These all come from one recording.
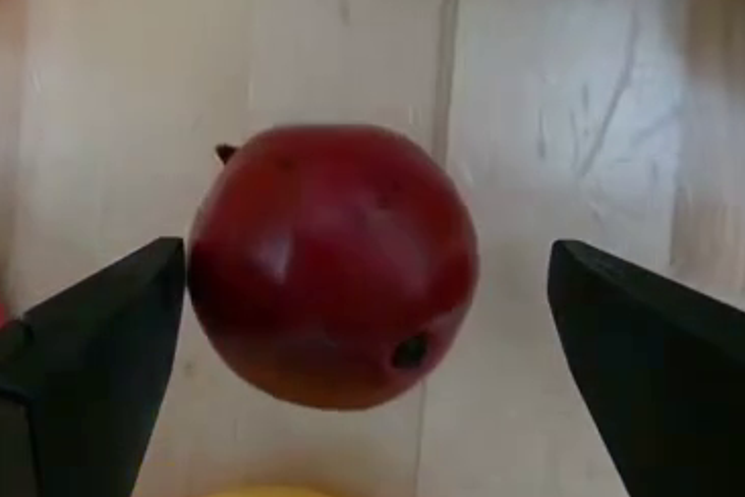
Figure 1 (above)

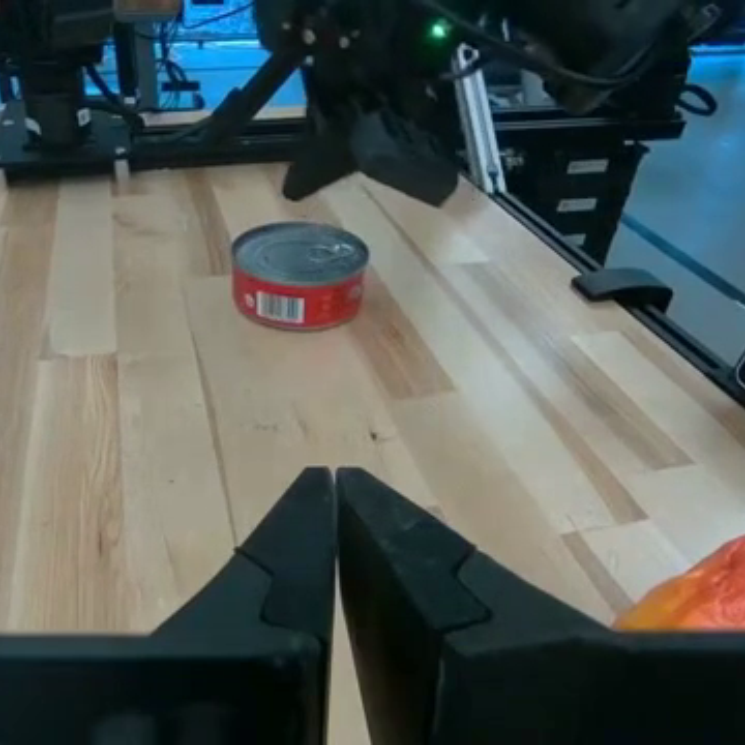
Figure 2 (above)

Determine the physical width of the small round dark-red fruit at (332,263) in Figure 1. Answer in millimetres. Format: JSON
{"value_mm": 44}
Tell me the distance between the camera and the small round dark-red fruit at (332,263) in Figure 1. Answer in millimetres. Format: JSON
{"value_mm": 90}
